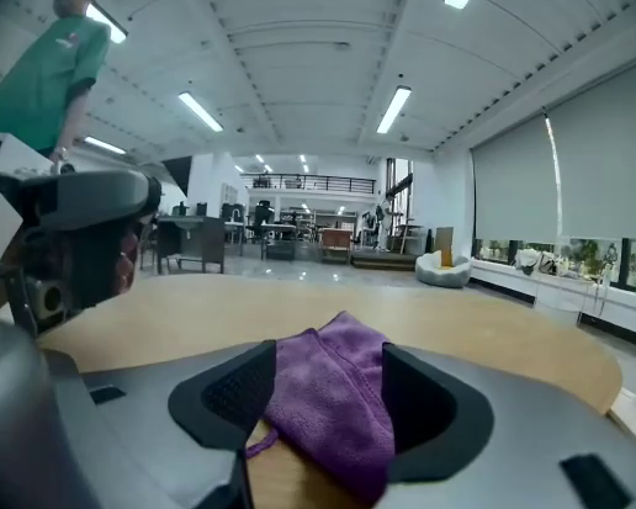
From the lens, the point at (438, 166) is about 3.7 m away.
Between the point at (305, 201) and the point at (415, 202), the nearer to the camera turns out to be the point at (415, 202).
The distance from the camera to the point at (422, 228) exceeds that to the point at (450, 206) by 1.0 m.
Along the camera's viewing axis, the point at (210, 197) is 4.2 m out.
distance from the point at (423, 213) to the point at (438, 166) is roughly 1.3 m
